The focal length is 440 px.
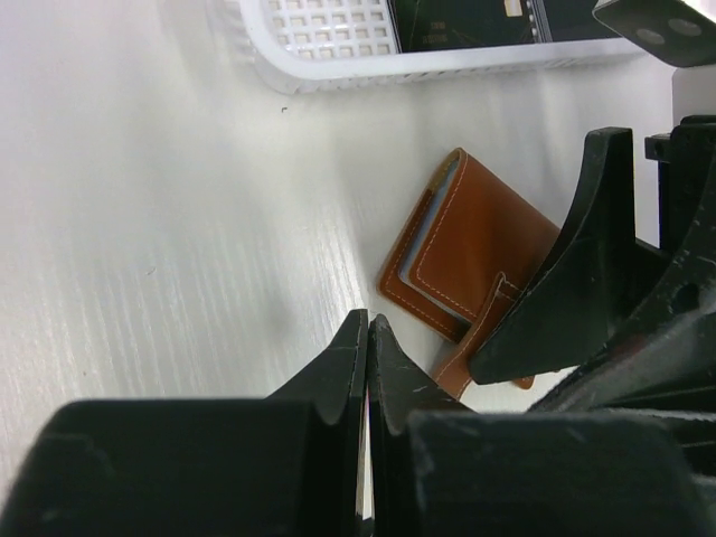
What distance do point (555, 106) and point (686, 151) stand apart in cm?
11.5

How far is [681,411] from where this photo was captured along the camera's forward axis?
131 mm

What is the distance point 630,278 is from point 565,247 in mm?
33

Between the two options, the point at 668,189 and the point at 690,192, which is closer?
the point at 690,192

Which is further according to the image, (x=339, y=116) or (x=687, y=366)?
(x=339, y=116)

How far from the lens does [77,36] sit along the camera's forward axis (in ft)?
0.51

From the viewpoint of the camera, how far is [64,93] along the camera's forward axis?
0.15 meters

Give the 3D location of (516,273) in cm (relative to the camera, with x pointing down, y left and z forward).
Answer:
(0.2, -7.1, 20.3)

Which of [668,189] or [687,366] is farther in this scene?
[668,189]

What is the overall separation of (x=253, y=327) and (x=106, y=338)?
2.07 inches

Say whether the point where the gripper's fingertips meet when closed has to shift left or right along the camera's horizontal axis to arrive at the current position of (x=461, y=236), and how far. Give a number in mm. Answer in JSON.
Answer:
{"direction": "right", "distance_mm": 42}

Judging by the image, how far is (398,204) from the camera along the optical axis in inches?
8.10

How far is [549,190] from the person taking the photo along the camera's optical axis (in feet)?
0.80

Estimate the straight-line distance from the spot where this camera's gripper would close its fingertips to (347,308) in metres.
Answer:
0.05

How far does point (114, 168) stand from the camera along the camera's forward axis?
16.0 cm

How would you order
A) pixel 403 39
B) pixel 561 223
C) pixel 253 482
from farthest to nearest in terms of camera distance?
pixel 561 223, pixel 403 39, pixel 253 482

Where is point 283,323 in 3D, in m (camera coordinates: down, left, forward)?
(0.023, 0.033, 0.183)

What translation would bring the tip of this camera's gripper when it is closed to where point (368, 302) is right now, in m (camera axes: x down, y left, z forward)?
(-0.004, -0.001, 0.049)

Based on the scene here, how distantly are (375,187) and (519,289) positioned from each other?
0.08 meters

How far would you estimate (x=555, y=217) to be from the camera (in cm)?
24.4

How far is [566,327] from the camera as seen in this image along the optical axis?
19.1 cm

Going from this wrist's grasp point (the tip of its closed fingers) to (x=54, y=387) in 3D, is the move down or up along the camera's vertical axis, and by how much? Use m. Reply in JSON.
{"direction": "down", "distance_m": 0.022}

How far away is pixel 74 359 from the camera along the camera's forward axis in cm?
15.3

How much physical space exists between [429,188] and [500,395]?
11.2 centimetres

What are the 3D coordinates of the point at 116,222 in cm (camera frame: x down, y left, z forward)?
(-1.7, 9.1, 16.0)

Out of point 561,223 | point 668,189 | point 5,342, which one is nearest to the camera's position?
point 5,342

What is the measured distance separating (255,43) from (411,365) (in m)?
0.11
